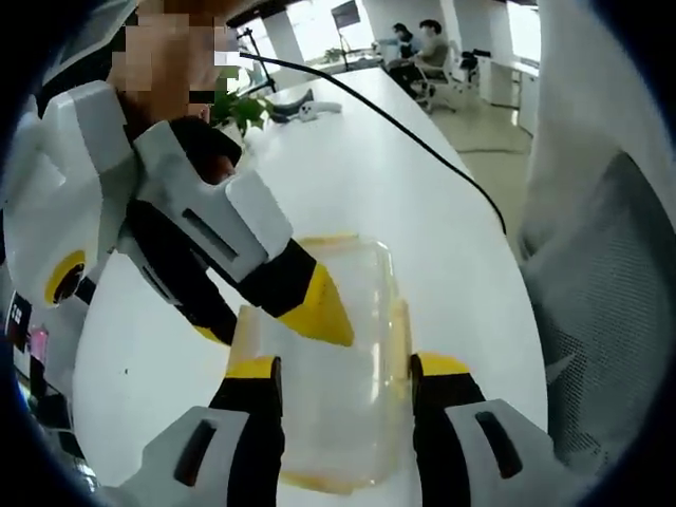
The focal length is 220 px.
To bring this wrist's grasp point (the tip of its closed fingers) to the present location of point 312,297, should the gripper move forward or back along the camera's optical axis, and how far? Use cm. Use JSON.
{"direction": "back", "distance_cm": 3.7}

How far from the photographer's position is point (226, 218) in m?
0.067

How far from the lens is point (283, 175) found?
1.329 feet

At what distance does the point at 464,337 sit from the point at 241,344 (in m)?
0.184

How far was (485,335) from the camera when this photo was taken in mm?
164

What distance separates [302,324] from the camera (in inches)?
3.65

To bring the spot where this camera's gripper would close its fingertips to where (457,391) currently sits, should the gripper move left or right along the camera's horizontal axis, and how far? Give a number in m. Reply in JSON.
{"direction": "right", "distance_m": 0.044}

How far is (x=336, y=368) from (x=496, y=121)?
3.175 m

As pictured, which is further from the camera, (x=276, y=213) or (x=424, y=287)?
(x=424, y=287)

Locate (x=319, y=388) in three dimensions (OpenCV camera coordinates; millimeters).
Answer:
(-21, 120, 174)

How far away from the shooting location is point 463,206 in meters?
0.259

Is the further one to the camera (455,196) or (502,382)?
(455,196)

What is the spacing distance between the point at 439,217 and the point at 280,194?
0.849 feet

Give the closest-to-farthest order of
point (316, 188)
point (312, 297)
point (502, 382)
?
point (312, 297)
point (502, 382)
point (316, 188)

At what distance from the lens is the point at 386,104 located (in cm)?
55.9

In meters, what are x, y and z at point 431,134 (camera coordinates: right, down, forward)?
(0.181, -0.245, 0.389)

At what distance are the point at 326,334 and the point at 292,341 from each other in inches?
4.82

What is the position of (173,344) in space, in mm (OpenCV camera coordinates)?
(-242, 130, 232)

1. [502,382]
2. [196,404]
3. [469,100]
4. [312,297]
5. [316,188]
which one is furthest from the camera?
[469,100]

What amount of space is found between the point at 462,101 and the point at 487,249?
3.639 metres

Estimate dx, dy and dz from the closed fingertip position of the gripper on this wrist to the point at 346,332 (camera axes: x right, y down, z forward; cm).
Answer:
(0.4, -1.0, -1.3)

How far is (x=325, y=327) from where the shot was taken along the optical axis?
0.322 ft

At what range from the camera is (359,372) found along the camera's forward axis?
17.5cm

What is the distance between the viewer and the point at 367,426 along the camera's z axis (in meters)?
0.144

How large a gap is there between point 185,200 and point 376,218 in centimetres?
24.0

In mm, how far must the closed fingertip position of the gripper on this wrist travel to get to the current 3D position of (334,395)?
84

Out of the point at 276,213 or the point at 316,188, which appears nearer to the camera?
the point at 276,213
